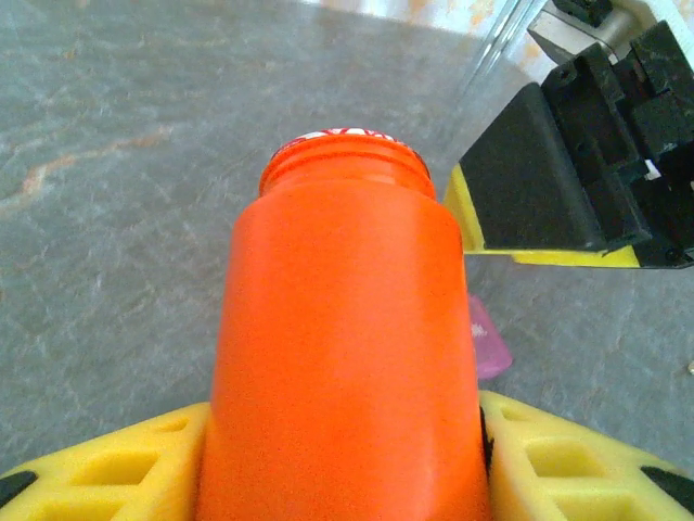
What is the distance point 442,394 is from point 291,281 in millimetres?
30

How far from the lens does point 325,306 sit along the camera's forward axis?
0.221 feet

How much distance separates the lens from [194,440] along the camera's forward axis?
71mm

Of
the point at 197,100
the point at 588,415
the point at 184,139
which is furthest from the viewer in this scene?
the point at 197,100

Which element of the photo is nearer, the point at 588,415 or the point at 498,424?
the point at 498,424

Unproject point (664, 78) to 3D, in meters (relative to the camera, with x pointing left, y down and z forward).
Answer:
(-0.098, -0.056, 0.129)

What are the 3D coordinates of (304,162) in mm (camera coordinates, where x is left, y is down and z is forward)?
(8, -20, 87)

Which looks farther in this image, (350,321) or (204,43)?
(204,43)

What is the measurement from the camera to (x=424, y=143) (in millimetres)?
358

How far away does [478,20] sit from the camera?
0.677m

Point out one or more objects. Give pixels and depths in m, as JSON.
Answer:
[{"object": "orange bottle", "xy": [342, 271], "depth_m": 0.069}]

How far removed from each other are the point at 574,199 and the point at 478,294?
0.126 m

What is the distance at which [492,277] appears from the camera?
268 millimetres

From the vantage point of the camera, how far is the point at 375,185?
7.7cm

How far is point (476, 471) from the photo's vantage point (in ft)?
0.221

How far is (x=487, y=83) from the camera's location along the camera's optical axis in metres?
0.542

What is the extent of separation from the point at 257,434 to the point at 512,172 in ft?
0.405

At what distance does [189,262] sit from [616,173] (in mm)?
167
